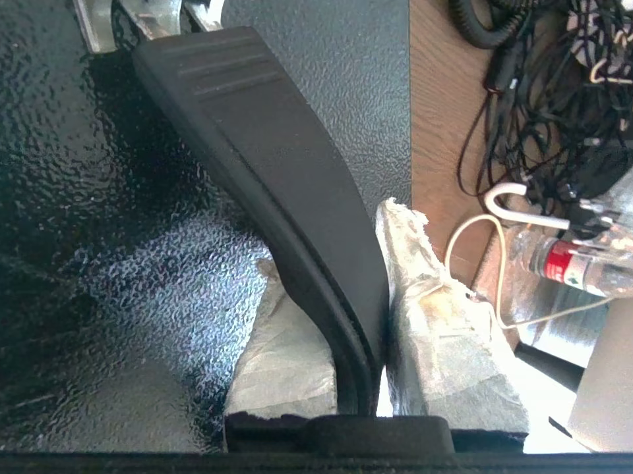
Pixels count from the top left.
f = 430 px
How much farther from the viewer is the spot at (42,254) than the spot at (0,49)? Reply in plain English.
Relative to the spot at (0,49), the spot at (42,254) is further back by 2.4 cm.
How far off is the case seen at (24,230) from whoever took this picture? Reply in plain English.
The camera sees the case seen at (24,230) at a depth of 14.8 cm.
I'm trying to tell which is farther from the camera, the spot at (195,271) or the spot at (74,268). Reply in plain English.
Seen from the camera, of the spot at (195,271) and the spot at (74,268) the further one is the spot at (195,271).
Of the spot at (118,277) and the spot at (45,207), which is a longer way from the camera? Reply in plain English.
In terms of distance to the camera, between the spot at (118,277) and the spot at (45,207) the larger belongs to the spot at (118,277).
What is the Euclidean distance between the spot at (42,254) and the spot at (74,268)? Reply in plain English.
Going straight from the spot at (42,254) to the spot at (74,268) covers 1.3 cm.
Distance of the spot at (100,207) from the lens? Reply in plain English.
The camera sees the spot at (100,207) at a depth of 16.3 cm.
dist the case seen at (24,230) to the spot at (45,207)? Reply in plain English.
Going straight from the case seen at (24,230) to the spot at (45,207) covers 1.0 cm.
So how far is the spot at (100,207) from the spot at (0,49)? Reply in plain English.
The vector from the spot at (100,207) to the spot at (0,49) has a length of 5.8 cm.
